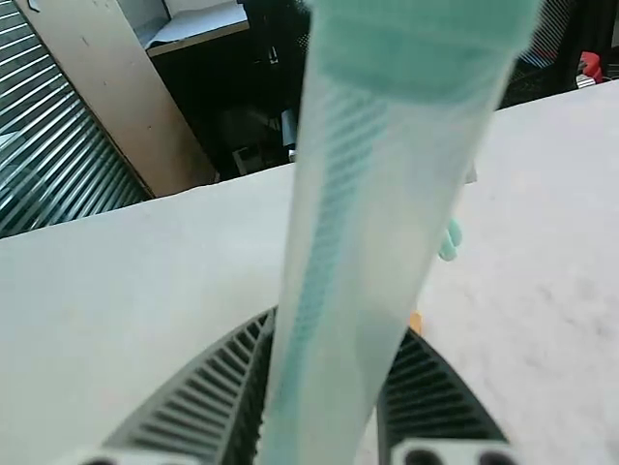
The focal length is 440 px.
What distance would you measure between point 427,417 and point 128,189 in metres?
1.25

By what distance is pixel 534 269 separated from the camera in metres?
0.28

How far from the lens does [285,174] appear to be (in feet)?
1.41

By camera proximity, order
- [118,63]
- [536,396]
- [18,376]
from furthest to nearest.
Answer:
[118,63]
[18,376]
[536,396]

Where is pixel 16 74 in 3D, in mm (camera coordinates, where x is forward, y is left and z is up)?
(915, 612, 353)

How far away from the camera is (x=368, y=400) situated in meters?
0.11

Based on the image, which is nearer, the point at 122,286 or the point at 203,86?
the point at 122,286

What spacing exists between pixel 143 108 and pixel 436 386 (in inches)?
55.19

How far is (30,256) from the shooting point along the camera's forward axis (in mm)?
460

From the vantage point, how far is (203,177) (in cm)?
166.2

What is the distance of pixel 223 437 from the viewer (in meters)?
0.09

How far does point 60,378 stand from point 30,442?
4.6 centimetres

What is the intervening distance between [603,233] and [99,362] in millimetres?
351

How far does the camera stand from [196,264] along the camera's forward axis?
0.36m

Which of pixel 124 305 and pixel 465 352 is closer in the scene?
pixel 465 352

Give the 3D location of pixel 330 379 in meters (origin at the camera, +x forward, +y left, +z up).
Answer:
(0.104, -0.005, -0.033)

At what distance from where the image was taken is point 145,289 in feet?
1.17

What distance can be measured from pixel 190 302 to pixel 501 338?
21.4 cm

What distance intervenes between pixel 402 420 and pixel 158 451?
0.162 feet

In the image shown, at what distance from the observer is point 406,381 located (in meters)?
0.10

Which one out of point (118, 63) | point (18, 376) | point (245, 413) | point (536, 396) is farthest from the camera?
point (118, 63)

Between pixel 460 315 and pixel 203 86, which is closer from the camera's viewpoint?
pixel 460 315

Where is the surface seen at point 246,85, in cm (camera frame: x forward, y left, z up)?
(165.0, 23.7, 59.1)
